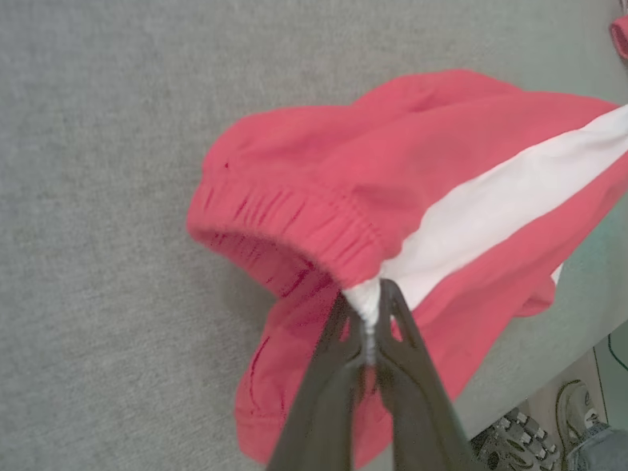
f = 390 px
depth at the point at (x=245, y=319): 0.168 m.
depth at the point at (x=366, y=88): 0.202 m.
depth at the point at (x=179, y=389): 0.157 m.
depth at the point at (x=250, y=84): 0.175 m.
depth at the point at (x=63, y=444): 0.140 m.
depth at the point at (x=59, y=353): 0.141 m.
